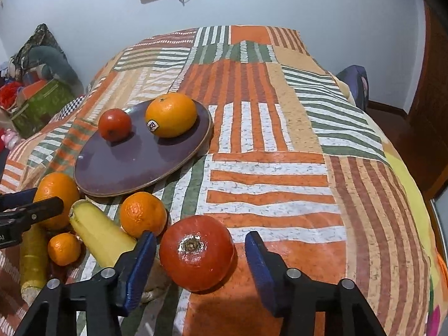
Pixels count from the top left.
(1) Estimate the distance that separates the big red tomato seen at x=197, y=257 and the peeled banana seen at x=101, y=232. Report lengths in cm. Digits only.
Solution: 8.0
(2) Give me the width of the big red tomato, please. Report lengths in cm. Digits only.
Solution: 4.4
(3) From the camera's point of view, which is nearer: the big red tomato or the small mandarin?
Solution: big red tomato
